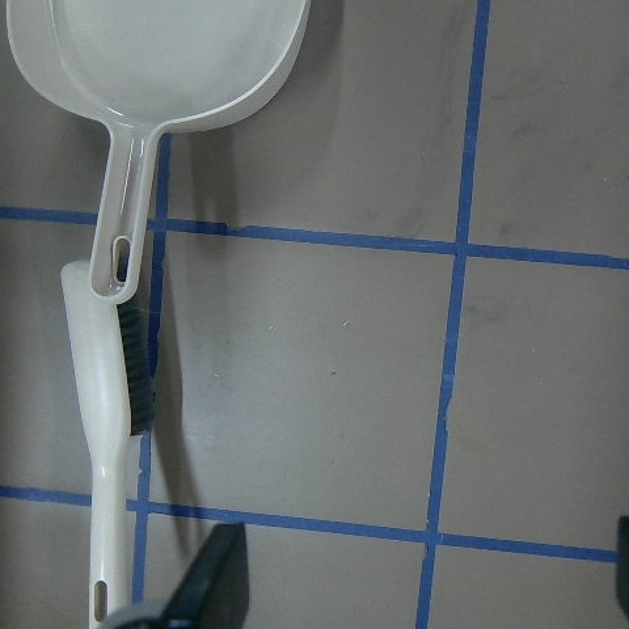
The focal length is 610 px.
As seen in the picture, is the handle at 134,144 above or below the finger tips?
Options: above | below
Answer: above
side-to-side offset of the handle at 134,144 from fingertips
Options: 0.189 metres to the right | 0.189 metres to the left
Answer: 0.189 metres to the left
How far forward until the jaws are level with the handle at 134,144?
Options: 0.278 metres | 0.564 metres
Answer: 0.278 metres
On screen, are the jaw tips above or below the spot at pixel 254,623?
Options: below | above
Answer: above
